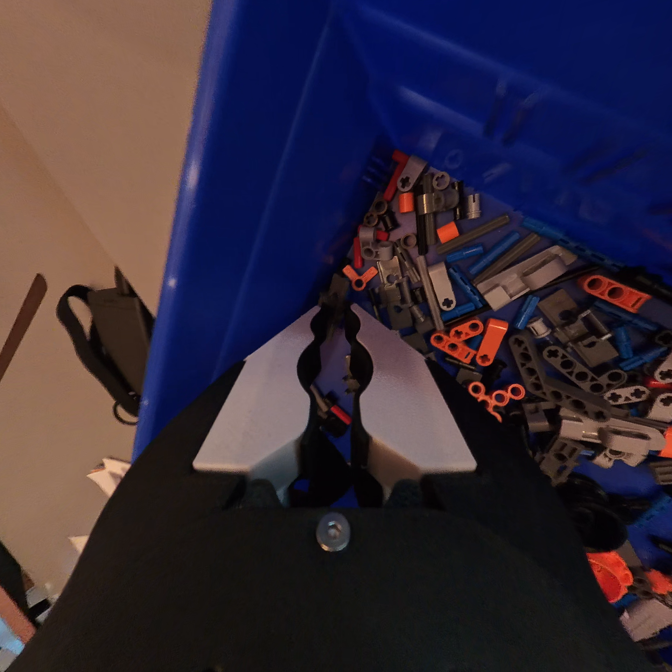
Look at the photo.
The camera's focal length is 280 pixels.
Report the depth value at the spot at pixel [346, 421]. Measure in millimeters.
185 mm.
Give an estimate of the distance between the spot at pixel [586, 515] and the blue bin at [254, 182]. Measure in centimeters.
20.5 cm.
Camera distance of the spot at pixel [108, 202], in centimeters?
21.0 cm.
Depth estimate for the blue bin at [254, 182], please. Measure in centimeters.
7.4 cm.
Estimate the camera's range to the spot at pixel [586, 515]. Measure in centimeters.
13.9 cm.
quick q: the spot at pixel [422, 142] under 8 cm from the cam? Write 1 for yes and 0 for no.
0
